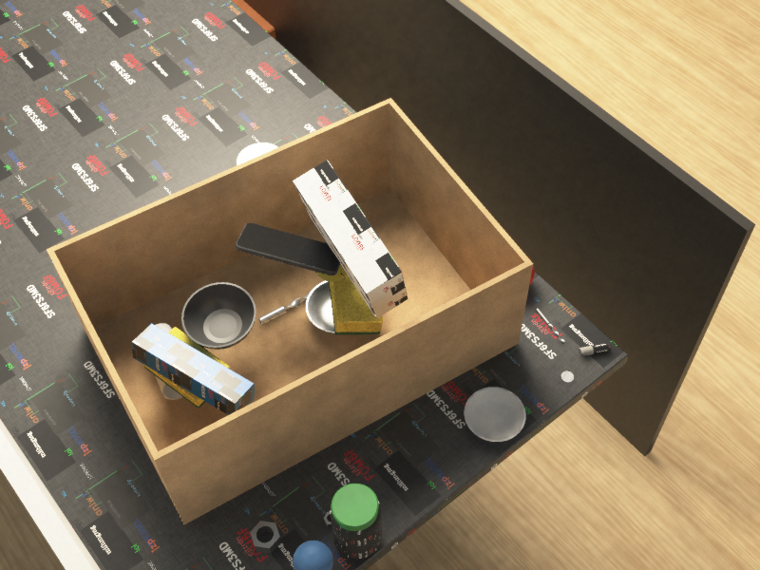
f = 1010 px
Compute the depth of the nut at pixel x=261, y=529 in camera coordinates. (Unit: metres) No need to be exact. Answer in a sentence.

Looking through the camera, the nut at pixel x=261, y=529 is about 1.5 m away.

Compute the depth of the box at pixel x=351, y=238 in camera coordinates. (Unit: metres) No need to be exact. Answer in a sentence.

Looking through the camera, the box at pixel x=351, y=238 is about 1.4 m away.

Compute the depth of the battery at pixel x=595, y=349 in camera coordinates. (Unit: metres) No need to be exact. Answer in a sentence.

Looking through the camera, the battery at pixel x=595, y=349 is about 1.6 m away.

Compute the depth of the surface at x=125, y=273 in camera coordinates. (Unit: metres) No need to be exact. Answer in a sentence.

Looking through the camera, the surface at x=125, y=273 is about 1.6 m away.

